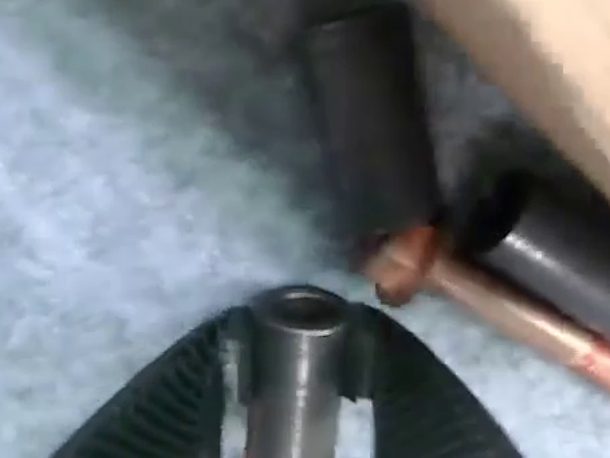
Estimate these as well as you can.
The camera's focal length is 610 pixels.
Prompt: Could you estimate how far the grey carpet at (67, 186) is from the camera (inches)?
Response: About 4.6 inches.

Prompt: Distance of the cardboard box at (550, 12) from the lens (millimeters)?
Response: It's 113 millimeters away.

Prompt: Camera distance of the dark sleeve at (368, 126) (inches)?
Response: Roughly 4.4 inches from the viewpoint.

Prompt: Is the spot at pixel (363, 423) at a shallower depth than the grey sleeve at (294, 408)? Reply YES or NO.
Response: NO

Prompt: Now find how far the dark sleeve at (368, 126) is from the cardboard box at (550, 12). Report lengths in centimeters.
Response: Best guess: 4.2 centimeters.

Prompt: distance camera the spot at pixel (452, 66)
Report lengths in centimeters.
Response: The camera is 11.7 centimeters from the spot at pixel (452, 66).

